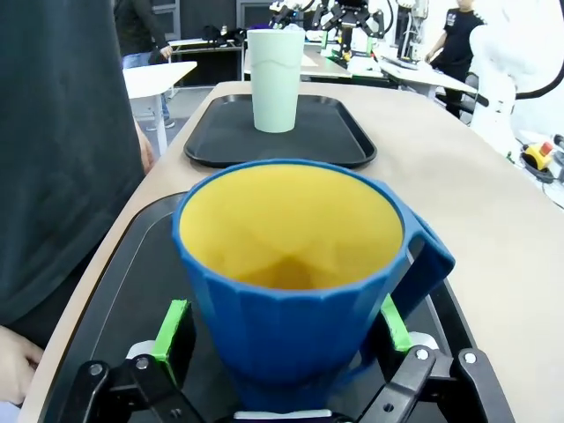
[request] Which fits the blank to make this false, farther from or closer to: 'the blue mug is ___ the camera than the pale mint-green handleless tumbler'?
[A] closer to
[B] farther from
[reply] [B] farther from
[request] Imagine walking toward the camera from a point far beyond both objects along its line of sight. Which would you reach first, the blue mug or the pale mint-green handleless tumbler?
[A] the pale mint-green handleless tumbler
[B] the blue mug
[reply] [A] the pale mint-green handleless tumbler
